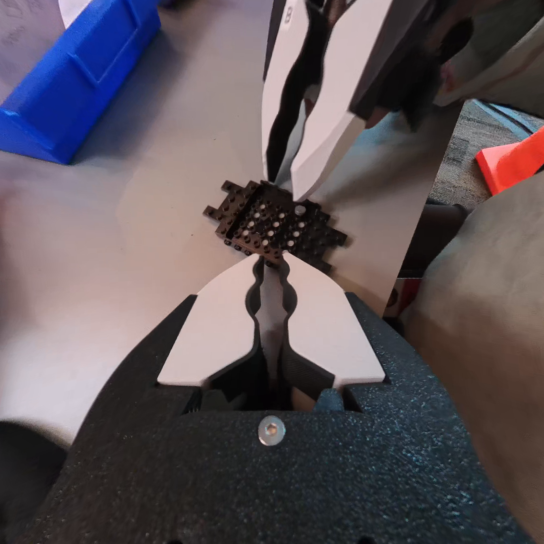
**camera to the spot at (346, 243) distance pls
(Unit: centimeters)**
The depth is 15.8 centimeters.

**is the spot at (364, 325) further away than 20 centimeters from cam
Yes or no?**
no

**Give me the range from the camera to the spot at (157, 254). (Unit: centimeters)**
The spot at (157, 254) sits about 16.2 centimeters away.

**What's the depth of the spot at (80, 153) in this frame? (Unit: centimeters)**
About 19.3 centimeters from the camera.

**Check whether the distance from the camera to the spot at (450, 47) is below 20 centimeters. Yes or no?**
yes

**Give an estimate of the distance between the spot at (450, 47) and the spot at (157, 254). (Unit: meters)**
Around 0.212 meters, point to point.

